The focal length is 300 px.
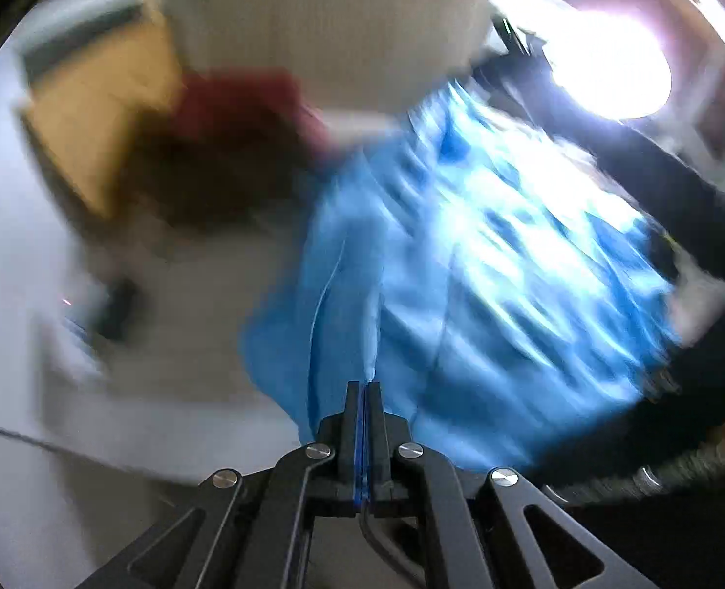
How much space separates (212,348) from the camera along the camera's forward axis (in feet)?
0.954

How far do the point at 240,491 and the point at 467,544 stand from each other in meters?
0.054

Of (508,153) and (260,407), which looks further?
(508,153)

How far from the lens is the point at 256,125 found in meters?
0.320

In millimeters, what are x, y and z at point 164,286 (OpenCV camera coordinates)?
(-244, -13, 314)

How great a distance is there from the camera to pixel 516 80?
0.595 metres

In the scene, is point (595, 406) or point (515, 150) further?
point (515, 150)

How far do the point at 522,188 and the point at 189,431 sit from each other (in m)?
0.615

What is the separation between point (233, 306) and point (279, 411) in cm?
12.8

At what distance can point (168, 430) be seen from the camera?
0.782 ft

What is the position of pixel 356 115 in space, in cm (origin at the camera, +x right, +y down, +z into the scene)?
(-1.3, -37.5, 55.0)

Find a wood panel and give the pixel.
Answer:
(101, 122)

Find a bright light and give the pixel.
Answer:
[609, 63]

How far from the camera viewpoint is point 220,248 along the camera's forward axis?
350 millimetres

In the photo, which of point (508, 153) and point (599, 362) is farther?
point (508, 153)

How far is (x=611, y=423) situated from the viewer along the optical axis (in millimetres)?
272

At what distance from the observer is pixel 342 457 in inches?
3.01

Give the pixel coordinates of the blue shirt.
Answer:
[492,273]

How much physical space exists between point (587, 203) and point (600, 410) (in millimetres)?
426

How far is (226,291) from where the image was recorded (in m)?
0.325
